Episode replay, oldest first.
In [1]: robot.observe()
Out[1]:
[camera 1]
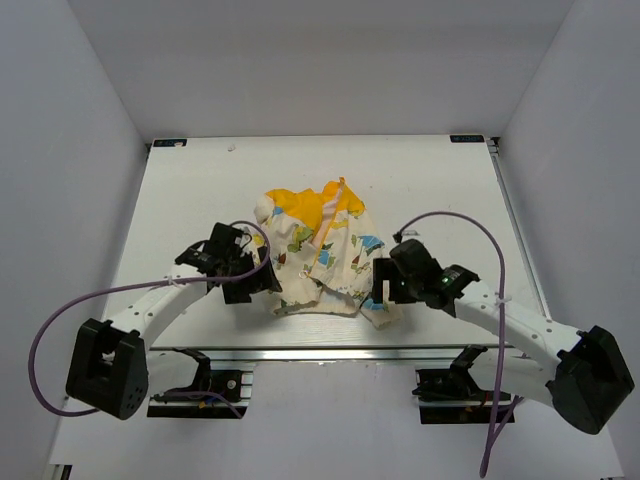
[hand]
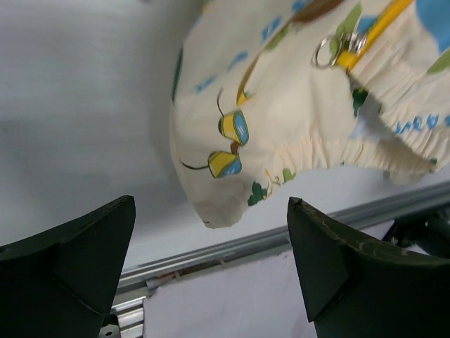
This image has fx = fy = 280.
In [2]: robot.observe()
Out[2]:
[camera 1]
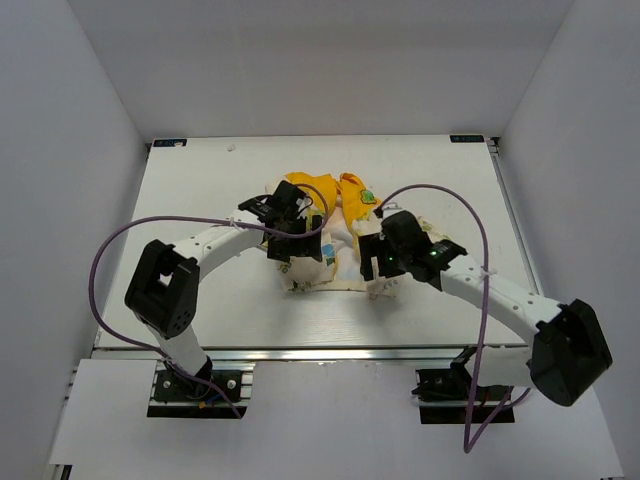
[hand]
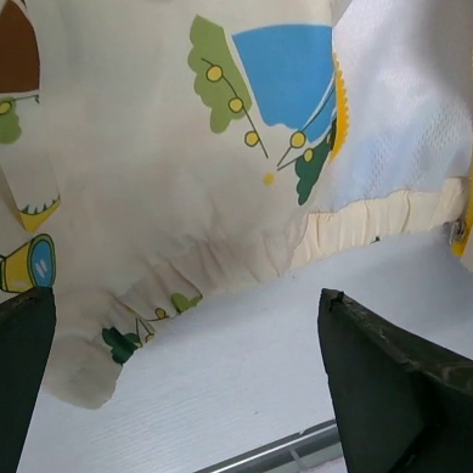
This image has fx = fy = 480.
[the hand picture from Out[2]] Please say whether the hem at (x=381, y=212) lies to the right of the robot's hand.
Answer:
yes
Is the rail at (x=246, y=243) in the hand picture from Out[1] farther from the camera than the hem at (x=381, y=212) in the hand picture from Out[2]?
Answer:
yes
